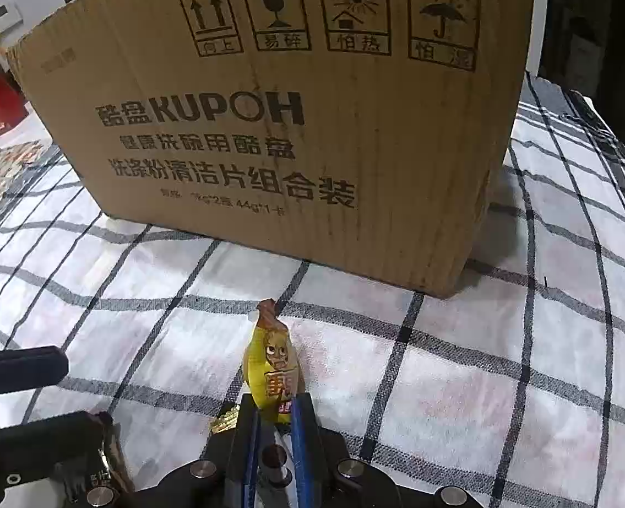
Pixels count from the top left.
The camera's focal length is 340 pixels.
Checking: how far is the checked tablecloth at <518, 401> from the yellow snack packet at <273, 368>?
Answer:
10.8 cm
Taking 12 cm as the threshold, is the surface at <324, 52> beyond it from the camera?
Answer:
no
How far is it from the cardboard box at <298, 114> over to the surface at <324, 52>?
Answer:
2.5 cm
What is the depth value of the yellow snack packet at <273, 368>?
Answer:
11.6 cm
